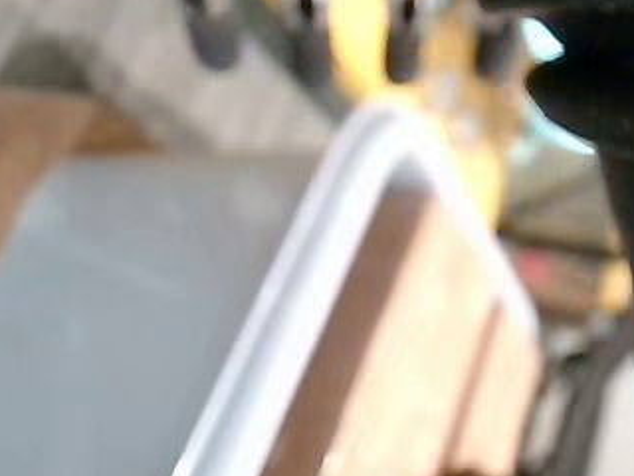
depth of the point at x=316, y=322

29.0 cm

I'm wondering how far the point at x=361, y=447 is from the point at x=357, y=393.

3.1 cm

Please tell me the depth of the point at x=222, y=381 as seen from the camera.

27.8 cm

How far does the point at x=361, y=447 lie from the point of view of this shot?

32.4 cm

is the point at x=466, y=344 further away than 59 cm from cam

No

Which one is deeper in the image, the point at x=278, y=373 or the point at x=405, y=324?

The point at x=405, y=324

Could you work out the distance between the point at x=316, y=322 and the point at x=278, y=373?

3.0 cm

